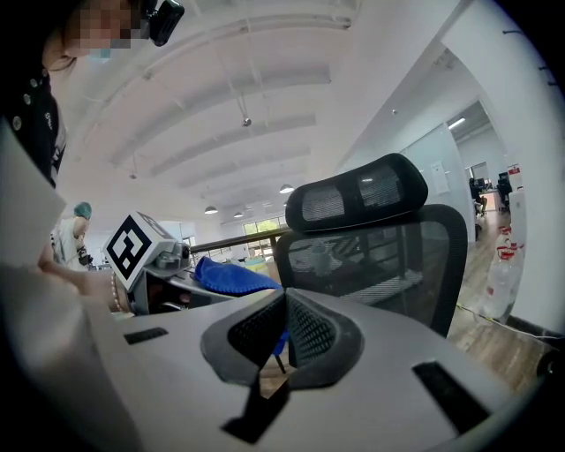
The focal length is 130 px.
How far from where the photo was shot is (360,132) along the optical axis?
166.5 cm

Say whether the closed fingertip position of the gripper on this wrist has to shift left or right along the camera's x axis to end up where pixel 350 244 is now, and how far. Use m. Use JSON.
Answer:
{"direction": "right", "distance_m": 0.172}

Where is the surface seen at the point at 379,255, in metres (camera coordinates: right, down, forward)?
(0.222, 0.075, 0.280)

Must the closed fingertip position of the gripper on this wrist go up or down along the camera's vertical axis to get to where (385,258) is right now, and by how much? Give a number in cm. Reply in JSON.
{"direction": "down", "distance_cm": 2.7}

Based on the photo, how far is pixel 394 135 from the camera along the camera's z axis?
248.3 centimetres

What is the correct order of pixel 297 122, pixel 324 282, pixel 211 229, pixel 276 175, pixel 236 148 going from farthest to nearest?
pixel 211 229
pixel 276 175
pixel 236 148
pixel 297 122
pixel 324 282

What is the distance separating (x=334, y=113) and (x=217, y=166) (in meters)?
3.762

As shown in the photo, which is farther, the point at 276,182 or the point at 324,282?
the point at 276,182

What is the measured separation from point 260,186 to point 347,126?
14.130 ft

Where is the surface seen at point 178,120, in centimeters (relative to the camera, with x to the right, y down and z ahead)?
(-233.1, -225.0, 196.2)

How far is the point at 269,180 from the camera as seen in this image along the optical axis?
5.377 metres

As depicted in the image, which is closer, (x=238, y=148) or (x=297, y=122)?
(x=297, y=122)

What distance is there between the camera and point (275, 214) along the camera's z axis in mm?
6646

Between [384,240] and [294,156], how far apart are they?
4.747 metres

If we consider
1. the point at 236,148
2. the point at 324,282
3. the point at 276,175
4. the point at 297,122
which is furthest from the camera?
the point at 276,175

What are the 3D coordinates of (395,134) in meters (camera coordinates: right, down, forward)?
(2.767, -2.284, 2.428)

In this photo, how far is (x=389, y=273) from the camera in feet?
0.845

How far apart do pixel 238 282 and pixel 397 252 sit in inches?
12.98

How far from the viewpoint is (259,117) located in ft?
8.684

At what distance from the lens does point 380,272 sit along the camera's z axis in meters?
0.273

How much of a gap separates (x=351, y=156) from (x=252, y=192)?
14.371 feet

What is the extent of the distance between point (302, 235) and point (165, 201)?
652.6 centimetres

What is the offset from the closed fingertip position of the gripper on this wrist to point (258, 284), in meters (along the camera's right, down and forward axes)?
(-0.026, 0.016, 0.037)

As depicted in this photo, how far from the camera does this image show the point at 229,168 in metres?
4.197

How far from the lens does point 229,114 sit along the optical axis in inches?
91.95

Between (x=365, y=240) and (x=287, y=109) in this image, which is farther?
(x=287, y=109)

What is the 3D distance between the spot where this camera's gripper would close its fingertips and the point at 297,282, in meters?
0.329
